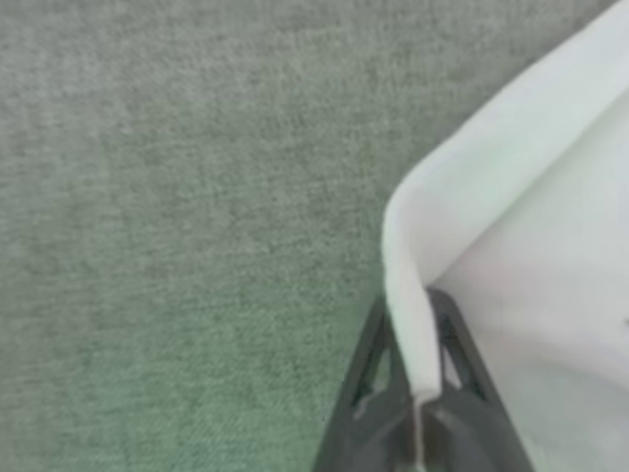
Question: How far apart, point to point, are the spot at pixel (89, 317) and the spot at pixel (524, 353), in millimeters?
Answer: Approximately 79 millimeters.

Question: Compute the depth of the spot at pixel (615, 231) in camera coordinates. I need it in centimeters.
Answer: It's about 9.3 centimeters away.

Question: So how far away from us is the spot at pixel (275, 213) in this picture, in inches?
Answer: The camera is 4.4 inches from the spot at pixel (275, 213).

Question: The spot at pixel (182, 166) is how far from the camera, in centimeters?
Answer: It's roughly 11.4 centimeters from the lens.

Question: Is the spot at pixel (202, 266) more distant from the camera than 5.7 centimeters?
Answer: Yes.

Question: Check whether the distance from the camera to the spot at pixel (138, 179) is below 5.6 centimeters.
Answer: No.

